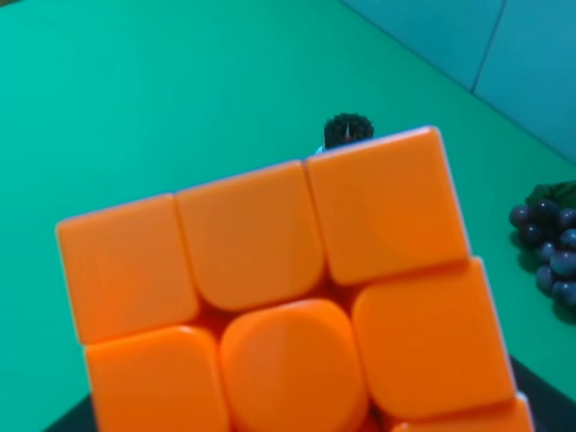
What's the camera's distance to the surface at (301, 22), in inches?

I'd estimate 21.6 in.

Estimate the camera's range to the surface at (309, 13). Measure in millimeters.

Roughly 558 mm.

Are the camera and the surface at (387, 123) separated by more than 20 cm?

Yes

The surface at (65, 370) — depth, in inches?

About 12.6 in.

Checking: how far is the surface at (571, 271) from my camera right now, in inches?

The surface at (571, 271) sits about 13.7 in away.

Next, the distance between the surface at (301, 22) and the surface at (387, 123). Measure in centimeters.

It's about 16.0 cm.

